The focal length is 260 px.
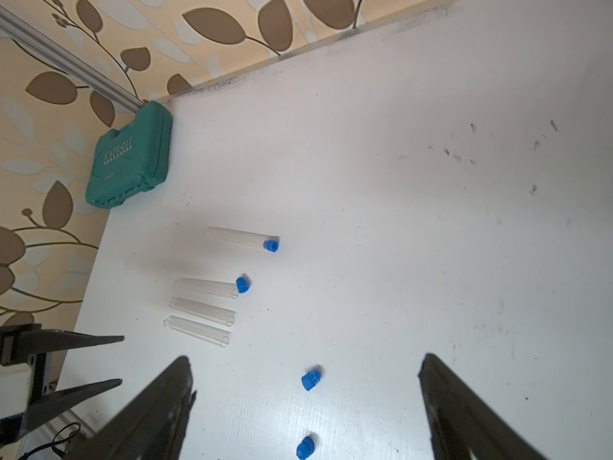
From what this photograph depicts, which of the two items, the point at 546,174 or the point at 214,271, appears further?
the point at 214,271

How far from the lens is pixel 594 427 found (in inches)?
8.43

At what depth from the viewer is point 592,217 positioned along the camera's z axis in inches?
9.55

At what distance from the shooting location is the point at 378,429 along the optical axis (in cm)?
28.2

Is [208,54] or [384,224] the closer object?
[384,224]

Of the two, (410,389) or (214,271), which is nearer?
(410,389)

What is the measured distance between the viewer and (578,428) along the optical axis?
218 millimetres

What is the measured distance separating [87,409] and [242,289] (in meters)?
0.447

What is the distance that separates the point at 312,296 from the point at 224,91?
0.466 metres

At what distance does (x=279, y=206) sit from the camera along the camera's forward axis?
41.4cm

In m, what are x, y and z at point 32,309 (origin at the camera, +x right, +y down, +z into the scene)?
(-0.640, 0.174, 0.587)

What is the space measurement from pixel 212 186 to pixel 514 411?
50.9 cm

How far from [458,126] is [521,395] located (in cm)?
26.8

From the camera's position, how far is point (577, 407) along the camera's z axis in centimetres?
22.1

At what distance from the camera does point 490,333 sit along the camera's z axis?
10.12 inches

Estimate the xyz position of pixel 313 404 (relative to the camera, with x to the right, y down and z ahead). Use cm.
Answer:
(0.8, 19.8, 31.8)

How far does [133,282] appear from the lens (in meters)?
0.548
